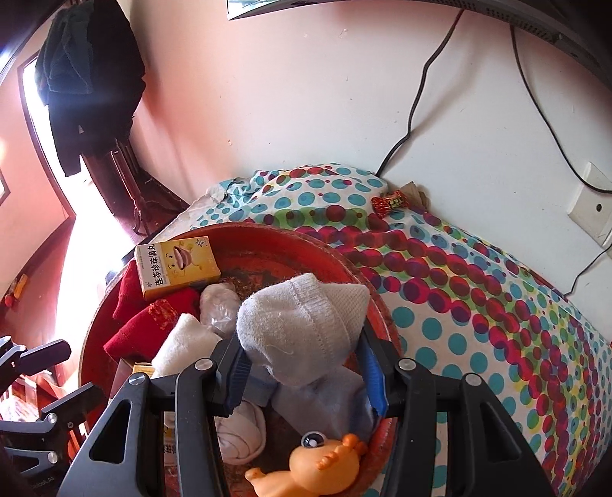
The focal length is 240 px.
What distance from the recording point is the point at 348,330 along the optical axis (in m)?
0.098

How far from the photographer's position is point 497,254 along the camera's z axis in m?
0.256

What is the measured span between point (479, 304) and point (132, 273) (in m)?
0.383

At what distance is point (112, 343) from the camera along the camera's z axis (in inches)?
5.67

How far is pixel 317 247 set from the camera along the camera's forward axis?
23.3 centimetres

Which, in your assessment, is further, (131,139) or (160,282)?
(131,139)

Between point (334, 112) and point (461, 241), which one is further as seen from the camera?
point (334, 112)

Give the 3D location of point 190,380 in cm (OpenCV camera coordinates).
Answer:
(-3.8, 4.0, 6.5)

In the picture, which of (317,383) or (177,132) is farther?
(177,132)

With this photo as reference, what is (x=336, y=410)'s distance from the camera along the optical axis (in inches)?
5.43

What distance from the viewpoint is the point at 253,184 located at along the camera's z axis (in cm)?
51.4

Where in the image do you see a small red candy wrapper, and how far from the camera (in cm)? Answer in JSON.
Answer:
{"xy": [391, 201], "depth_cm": 30.2}

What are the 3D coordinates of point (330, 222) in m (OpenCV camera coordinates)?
(0.033, -0.048, 0.300)

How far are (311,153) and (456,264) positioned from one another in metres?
0.318

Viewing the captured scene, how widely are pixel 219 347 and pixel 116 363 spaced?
167 mm

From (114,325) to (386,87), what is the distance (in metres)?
0.459

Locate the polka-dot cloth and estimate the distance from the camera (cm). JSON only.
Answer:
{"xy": [477, 306], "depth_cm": 21.2}

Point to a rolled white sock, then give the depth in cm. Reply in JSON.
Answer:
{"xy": [301, 328], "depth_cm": 9.2}

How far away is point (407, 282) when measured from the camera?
24.2cm

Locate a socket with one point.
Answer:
(592, 206)

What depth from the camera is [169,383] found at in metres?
0.067
